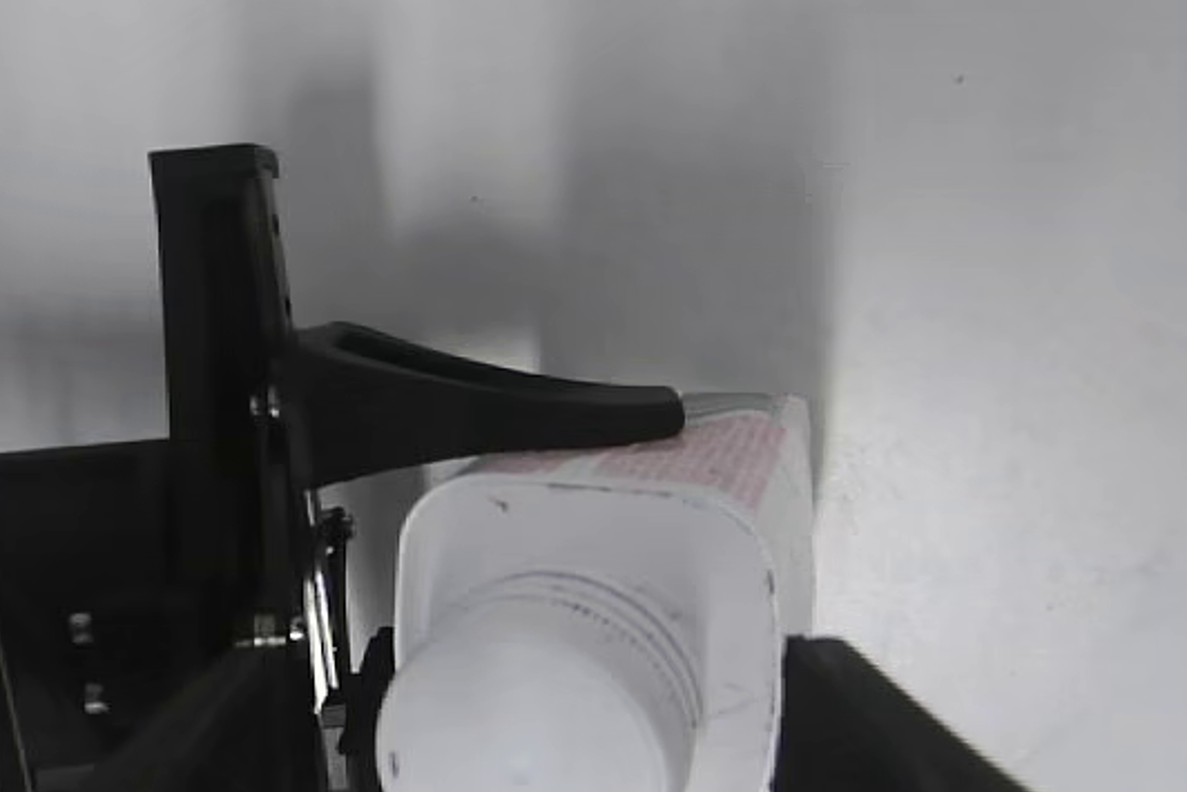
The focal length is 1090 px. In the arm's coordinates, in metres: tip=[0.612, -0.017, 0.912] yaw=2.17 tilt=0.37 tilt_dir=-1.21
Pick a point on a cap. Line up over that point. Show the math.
Cap: pixel (529, 761)
Where the gripper would land: (558, 688)
Offset right in the image ≈ -0.004 m
Offset up in the image ≈ -0.011 m
Image right, in the arm's axes = (cos(yaw), sin(yaw)) = (cos(2.17), sin(2.17)) = (-0.564, 0.826)
Image up, in the arm's axes = (-sin(yaw), cos(yaw)) = (-0.826, -0.564)
Move = offset right × image right + offset up × image up = -0.004 × (-0.564, 0.826) + (-0.011) × (-0.826, -0.564) = (0.011, 0.003) m
Goal = tip + move = (0.612, -0.017) + (0.011, 0.003) = (0.623, -0.014) m
Length of the move = √(0.011² + 0.003²) = 0.011 m
Already lined up (within 0.02 m)? 0.011 < 0.02, so yes
